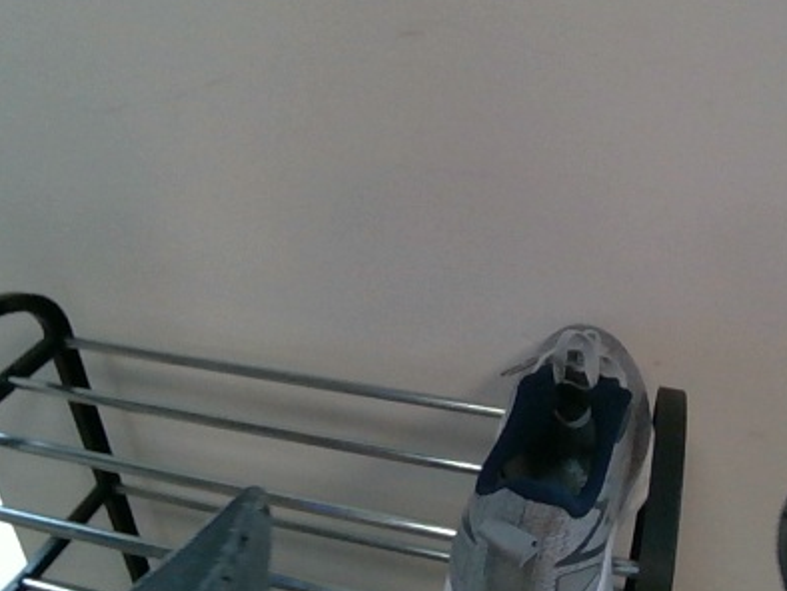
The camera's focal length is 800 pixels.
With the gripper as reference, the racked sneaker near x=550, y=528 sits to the right.
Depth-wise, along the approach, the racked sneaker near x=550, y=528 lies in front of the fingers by 17.5 centimetres.
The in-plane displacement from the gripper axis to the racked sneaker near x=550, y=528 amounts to 3.0 centimetres right and 17.0 centimetres down.
